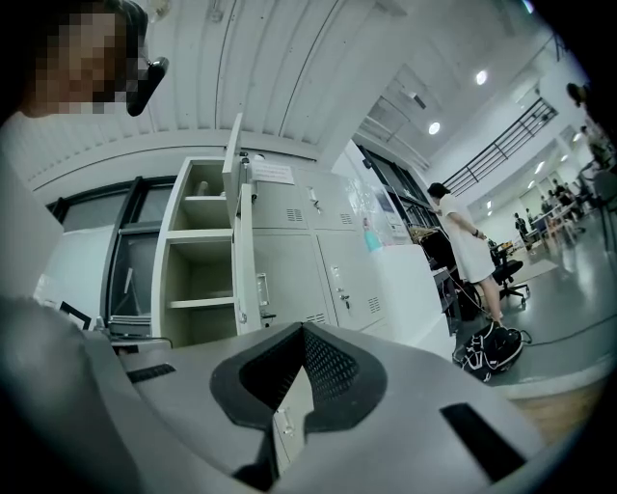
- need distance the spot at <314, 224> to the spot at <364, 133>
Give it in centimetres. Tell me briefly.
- Taking depth into account, the spot at <314, 224> and the spot at <364, 133> are 454.0 centimetres apart.
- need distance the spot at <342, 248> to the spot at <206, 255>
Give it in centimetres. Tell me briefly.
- Taking depth into account, the spot at <342, 248> and the spot at <206, 255> are 61.8 centimetres apart.
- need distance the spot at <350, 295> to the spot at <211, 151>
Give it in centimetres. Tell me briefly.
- Taking depth into account, the spot at <350, 295> and the spot at <211, 151> are 171.1 centimetres apart.
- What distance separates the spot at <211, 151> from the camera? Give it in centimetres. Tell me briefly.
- Along the camera's viewing axis, the spot at <211, 151> is 113.0 centimetres out.
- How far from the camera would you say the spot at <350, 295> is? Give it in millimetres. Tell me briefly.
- From the viewpoint of this photo, the spot at <350, 295> is 562 millimetres away.
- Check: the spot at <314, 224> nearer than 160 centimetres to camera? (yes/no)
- yes
